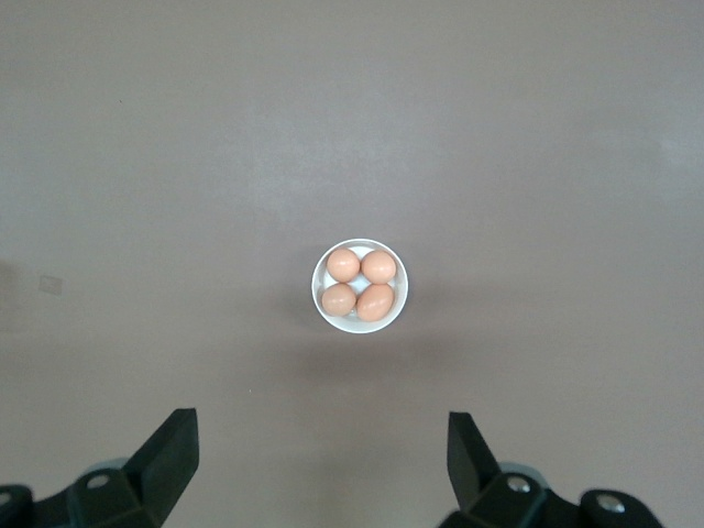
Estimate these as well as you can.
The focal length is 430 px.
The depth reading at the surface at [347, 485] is 61.6 cm.
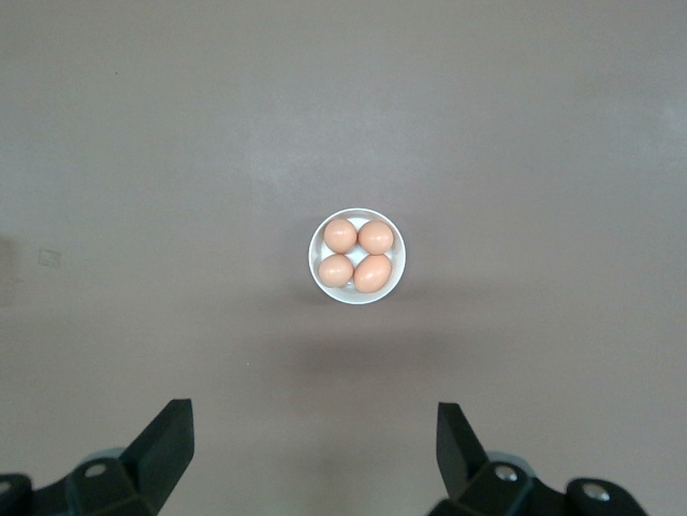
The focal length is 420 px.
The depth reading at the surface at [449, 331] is 57.8 cm.
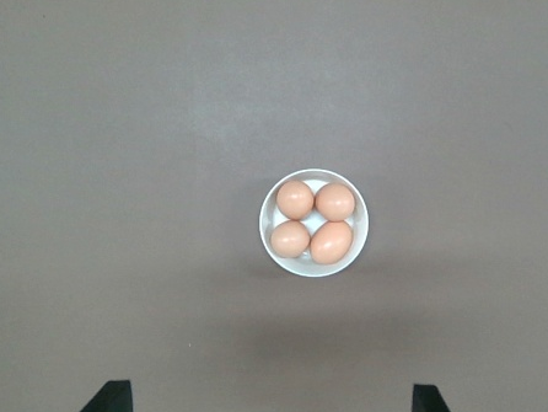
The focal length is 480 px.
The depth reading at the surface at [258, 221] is 57.3 cm.
